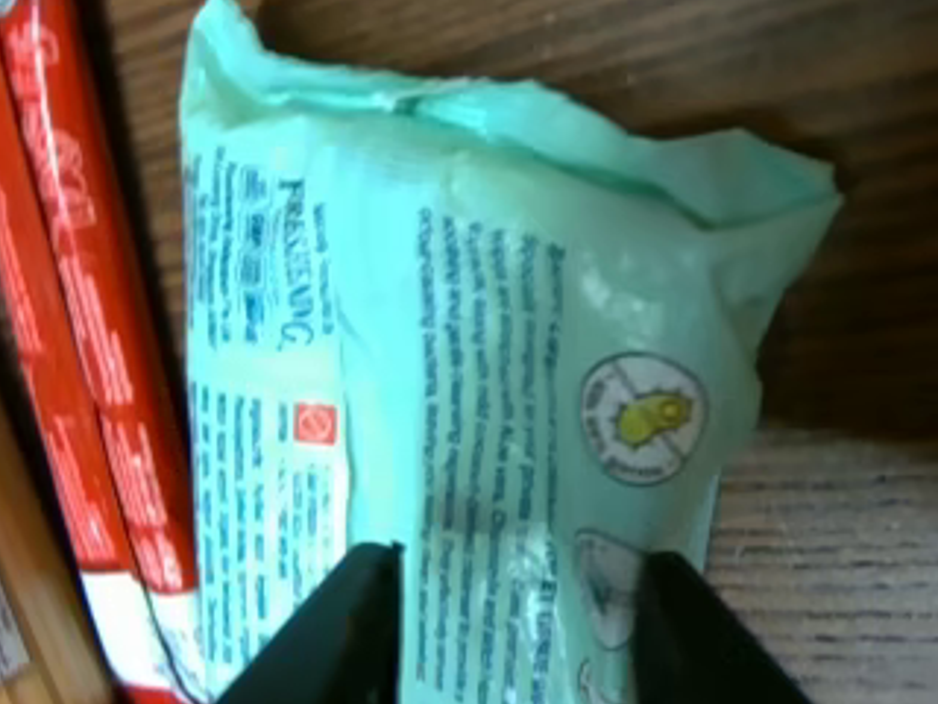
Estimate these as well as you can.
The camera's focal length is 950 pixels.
sideways and vertical correction to aim the gripper at the mint-green plastic snack pouch @ <473, 253>? Roughly is fine.
Left by 5 mm, up by 33 mm
How far must the jaws travel forward to reach the level of the mint-green plastic snack pouch @ <473, 253>? Roughly is fine.
10 mm
